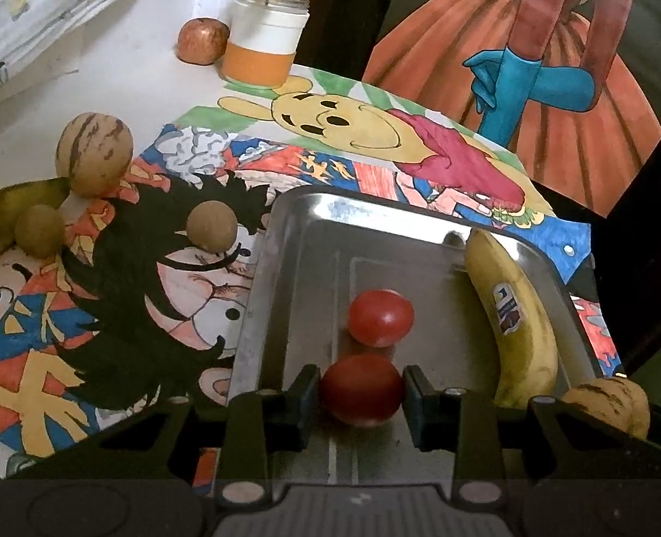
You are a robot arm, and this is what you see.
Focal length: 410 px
### How far away does the point at x=203, y=40 sit from the point where this was shot?
About 40.4 cm from the camera.

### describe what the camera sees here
A black gripper is closing on a round red tomato on a metal tray that also holds another tomato and a banana, with more fruit and colourful cartoon artwork around it.

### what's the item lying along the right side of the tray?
a yellow banana

### From this vantage point, how far off is the steel tray at x=298, y=248?
About 23.3 cm from the camera.

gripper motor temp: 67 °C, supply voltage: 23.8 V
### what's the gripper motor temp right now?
The gripper motor is at 67 °C.

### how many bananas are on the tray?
just one

### Give me the range from the camera to the white-orange jar at x=265, y=44.
The depth is 37.6 cm.

### What distance separates the red tomato at x=380, y=318 from the camera?
Roughly 18.4 cm.

